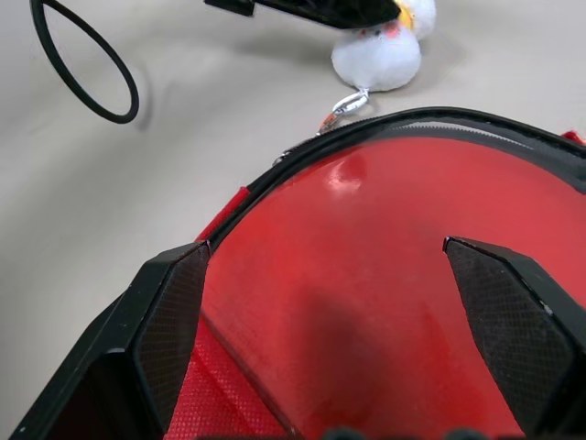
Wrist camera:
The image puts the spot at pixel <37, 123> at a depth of 24 cm.
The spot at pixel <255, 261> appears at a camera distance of 12 cm.
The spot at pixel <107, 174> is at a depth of 21 cm.
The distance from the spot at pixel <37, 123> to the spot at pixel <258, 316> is 22 cm.
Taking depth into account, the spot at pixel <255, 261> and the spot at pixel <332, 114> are 12 cm apart.
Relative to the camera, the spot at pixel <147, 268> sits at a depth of 8 cm.
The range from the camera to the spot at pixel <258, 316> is 12 cm.
